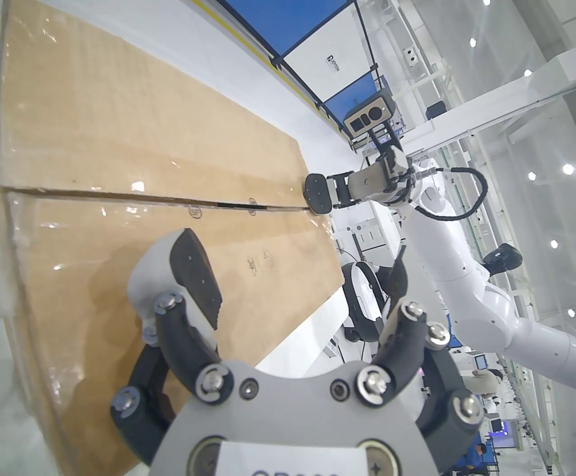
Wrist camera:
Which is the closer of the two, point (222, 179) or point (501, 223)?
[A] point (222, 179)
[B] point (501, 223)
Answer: A
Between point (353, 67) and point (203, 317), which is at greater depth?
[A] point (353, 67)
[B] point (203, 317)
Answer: A
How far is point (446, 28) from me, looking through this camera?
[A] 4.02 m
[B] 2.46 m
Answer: A
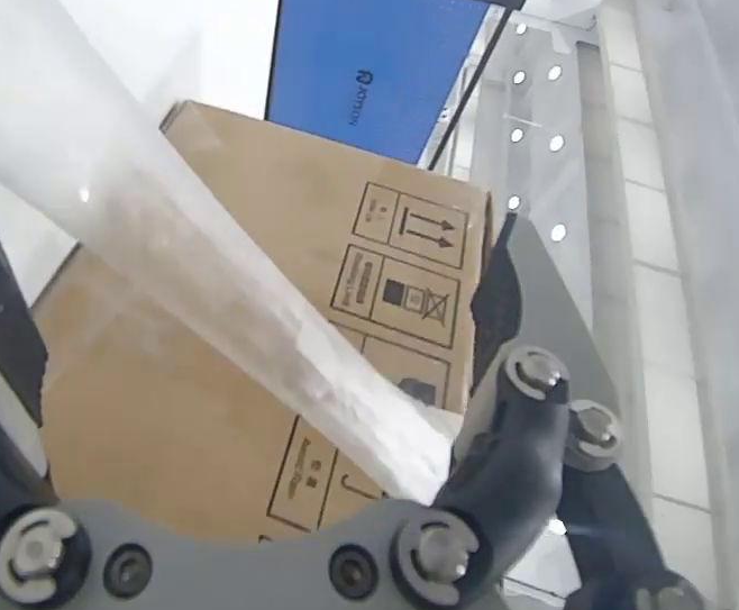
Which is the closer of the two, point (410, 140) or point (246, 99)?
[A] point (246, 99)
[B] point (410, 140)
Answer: A
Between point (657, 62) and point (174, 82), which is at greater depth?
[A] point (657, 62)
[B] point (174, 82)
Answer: A
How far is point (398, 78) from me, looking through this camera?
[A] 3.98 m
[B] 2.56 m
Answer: B
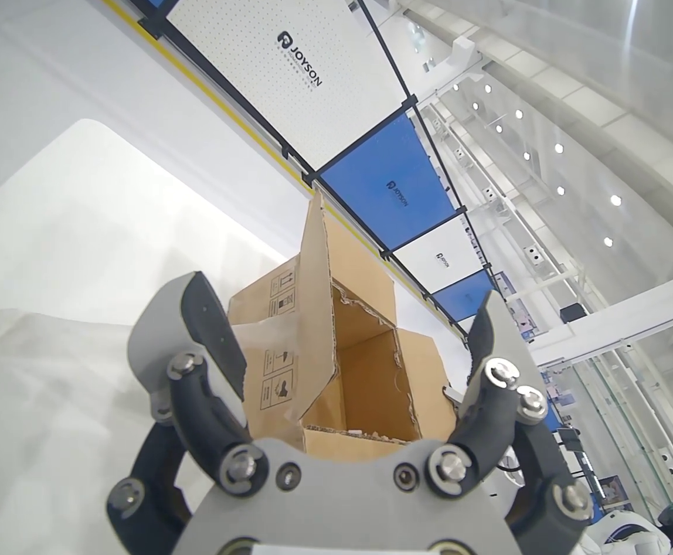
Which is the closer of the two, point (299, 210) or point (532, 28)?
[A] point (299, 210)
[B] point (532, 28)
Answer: A
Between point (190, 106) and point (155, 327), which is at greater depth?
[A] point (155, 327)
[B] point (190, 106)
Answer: B
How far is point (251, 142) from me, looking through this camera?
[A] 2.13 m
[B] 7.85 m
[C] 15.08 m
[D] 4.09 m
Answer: A
